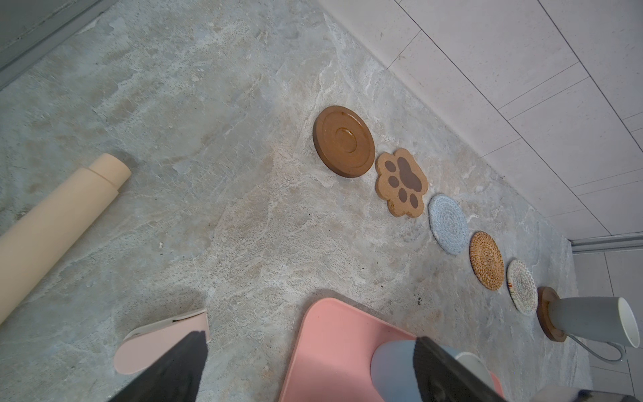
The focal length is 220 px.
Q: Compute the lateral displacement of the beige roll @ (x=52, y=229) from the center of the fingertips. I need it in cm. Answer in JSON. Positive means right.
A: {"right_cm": -19.4}
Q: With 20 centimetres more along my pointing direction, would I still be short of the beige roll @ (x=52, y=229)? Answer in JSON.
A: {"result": false}
